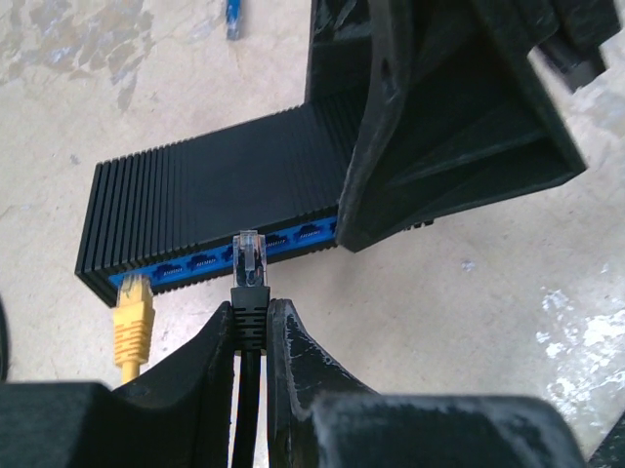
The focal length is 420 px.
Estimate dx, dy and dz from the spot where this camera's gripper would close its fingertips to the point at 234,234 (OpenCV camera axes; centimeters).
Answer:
(-1.0, -2.5, 0.9)

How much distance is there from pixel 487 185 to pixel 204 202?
0.339 feet

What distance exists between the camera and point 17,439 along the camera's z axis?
0.029 meters

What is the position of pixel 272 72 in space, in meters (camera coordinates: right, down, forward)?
(-0.029, -0.116, 0.301)

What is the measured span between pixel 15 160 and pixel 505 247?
36.5cm

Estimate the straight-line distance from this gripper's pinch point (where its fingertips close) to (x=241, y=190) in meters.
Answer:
0.048

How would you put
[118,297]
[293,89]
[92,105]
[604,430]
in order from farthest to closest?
[92,105]
[293,89]
[604,430]
[118,297]

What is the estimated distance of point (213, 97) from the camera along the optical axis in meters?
0.304

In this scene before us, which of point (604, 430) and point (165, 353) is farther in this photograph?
point (165, 353)

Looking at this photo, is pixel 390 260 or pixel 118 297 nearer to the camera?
pixel 118 297

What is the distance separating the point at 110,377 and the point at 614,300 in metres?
0.295

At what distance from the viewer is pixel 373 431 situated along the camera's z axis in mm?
33

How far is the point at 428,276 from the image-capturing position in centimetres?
24.6

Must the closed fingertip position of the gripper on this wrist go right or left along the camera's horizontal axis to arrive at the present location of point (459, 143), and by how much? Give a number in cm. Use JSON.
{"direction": "right", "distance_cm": 6.0}

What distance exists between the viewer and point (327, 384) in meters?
0.082

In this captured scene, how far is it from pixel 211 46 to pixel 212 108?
55mm

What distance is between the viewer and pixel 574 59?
11.9 cm

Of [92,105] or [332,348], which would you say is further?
[92,105]

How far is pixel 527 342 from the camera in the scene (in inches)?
9.00

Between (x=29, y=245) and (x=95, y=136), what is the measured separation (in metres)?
0.096

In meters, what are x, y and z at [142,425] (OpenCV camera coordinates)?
(-0.018, 0.020, 0.042)

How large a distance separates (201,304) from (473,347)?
161mm

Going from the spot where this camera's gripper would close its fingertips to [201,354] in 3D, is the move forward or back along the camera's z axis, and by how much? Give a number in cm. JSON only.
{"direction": "back", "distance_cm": 5.3}

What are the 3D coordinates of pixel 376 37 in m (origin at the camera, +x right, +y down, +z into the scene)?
(0.014, -0.045, 0.098)

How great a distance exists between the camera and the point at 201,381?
7.9 centimetres

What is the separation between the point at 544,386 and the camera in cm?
22.2

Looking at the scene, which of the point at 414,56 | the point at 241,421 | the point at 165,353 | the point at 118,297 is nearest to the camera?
the point at 414,56
